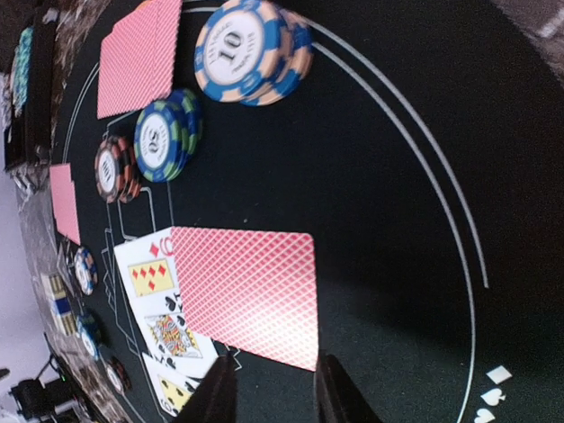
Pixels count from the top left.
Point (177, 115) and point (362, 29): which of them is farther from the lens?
point (177, 115)
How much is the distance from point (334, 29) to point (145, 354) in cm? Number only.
25.6
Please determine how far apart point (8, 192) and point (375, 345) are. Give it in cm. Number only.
83.4
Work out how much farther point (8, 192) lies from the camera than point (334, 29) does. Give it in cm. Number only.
44.8
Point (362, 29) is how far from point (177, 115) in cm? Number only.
8.8
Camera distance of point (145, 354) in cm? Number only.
21.8
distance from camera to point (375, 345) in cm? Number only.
10.7
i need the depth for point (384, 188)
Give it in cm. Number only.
9.7
